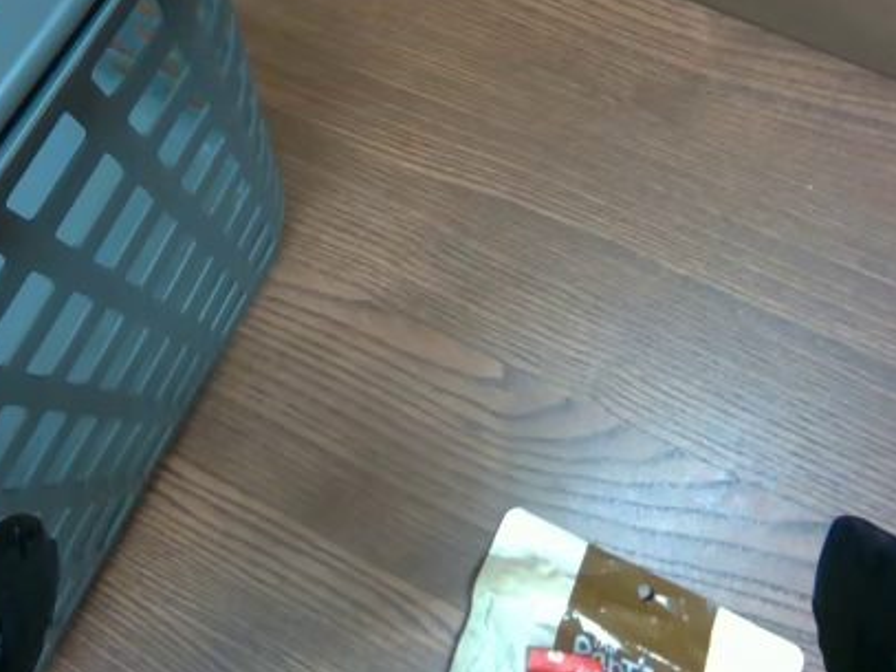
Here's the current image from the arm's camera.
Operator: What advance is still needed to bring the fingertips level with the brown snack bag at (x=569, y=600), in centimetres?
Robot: 17.7 cm
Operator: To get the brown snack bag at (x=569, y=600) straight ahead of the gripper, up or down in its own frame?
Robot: down
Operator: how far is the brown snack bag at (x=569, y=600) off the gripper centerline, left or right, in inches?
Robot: right 2.7 in
